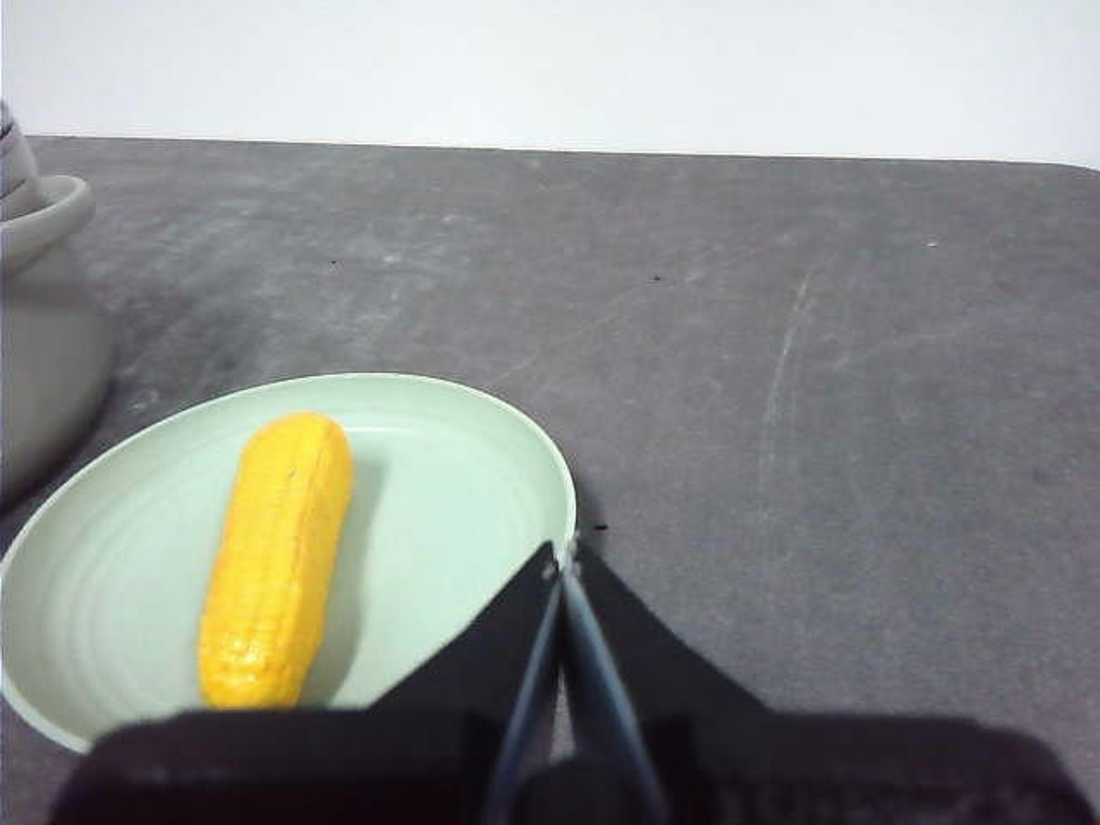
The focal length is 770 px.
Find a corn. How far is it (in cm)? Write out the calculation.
Location: (262, 628)
Edges: (220, 550), (331, 572)
Span in pixels = sqrt((331 - 220)^2 + (572 - 550)^2) = 113 px
Physical span: about 3.6 cm
Depth = focal length * physical span / span in pixels = 770 * 3.6 / 113 = 24.5 cm
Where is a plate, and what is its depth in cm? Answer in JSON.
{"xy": [464, 485], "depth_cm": 32.5}
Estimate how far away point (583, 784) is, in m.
0.070
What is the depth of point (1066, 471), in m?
0.334
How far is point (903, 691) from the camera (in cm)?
24.7
